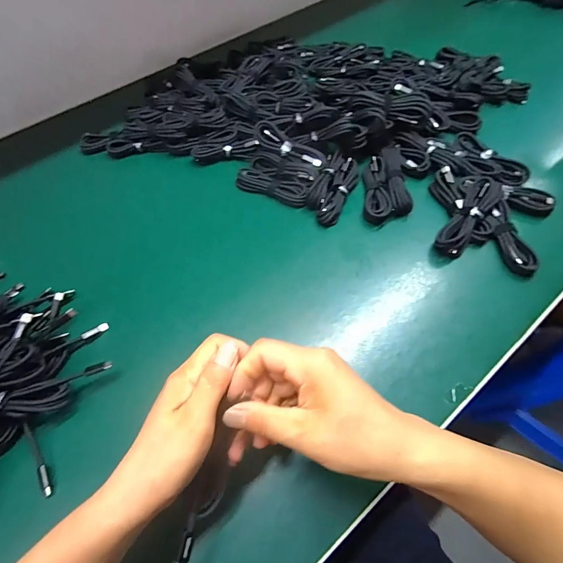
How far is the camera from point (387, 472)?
18.8 cm

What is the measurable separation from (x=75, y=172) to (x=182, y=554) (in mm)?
556

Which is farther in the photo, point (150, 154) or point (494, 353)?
point (150, 154)

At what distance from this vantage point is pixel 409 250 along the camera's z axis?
40.5 cm

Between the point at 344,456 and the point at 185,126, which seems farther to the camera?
the point at 185,126

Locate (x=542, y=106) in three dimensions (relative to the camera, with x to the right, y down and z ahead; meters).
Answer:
(0.599, -0.402, 0.750)

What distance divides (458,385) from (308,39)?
895 mm

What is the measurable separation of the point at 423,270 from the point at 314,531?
0.292 meters

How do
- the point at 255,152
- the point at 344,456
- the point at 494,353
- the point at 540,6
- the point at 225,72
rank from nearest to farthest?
1. the point at 344,456
2. the point at 494,353
3. the point at 255,152
4. the point at 225,72
5. the point at 540,6

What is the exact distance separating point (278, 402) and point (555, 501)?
183mm

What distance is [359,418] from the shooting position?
19.2 centimetres

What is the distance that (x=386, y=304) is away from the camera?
1.265 ft

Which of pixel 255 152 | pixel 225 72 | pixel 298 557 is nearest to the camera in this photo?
pixel 298 557

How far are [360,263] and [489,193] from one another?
0.173m

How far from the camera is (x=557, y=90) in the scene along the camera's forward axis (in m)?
0.726

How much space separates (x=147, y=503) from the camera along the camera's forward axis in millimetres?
184

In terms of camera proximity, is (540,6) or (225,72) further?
(540,6)

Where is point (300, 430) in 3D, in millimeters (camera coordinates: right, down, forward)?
(12, 91, 194)

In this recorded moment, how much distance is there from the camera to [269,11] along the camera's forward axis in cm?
80.0

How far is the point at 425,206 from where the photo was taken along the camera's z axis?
433 mm

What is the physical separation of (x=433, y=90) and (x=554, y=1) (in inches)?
18.50

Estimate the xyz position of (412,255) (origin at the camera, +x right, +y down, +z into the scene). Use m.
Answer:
(0.163, -0.032, 0.401)

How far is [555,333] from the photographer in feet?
2.461
